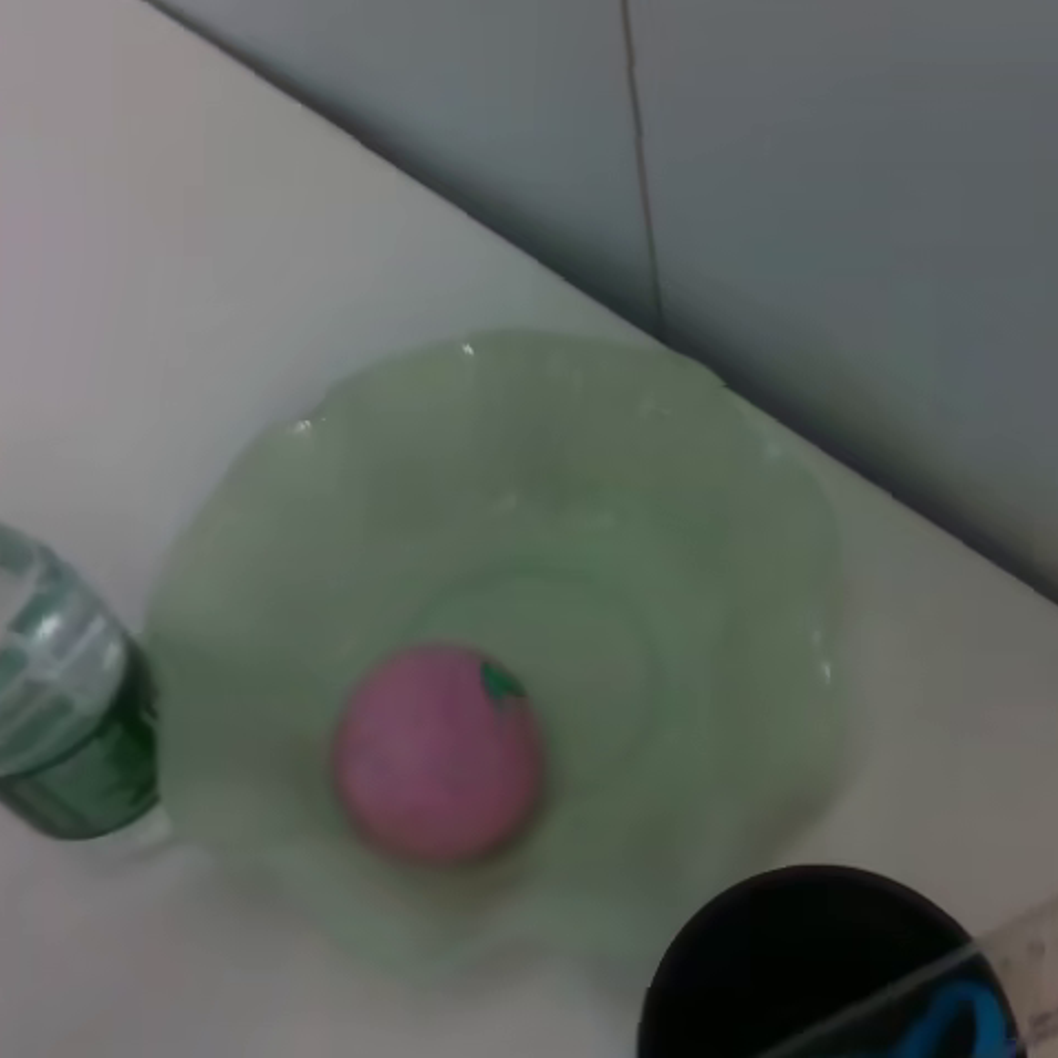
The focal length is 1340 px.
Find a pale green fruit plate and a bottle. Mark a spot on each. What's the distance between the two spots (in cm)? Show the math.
Pale green fruit plate: at (552, 503), depth ~ 48.3 cm
Bottle: at (25, 691), depth ~ 35.2 cm
Offset across the image ~ 14.0 cm
Depth offset = 48.3 - 35.2 = 13.1 cm
Total distance = sqrt(offset across the image**2 + depth offset**2) = sqrt(14.0**2 + 13.1**2) = 19.2 cm
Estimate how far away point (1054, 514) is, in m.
0.432
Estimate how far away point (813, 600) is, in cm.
42.2
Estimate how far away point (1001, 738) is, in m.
0.431
